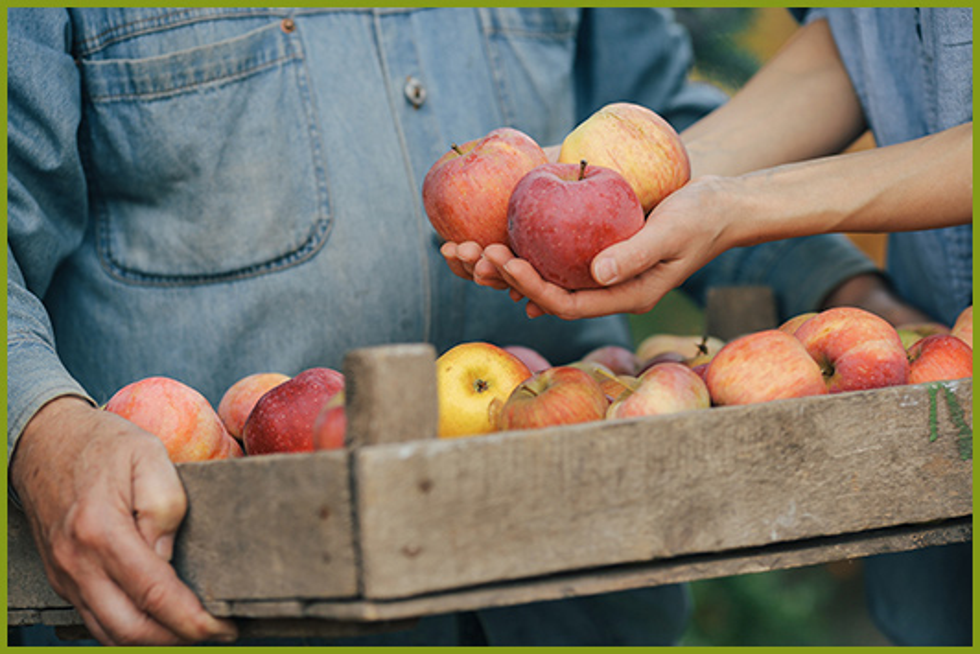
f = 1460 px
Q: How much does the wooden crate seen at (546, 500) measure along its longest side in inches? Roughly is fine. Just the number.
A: 19
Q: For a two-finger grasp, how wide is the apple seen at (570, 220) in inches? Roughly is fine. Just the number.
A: 3
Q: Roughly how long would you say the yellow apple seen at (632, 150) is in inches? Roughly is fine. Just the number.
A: 3
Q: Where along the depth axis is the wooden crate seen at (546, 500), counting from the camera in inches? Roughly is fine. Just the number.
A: 28
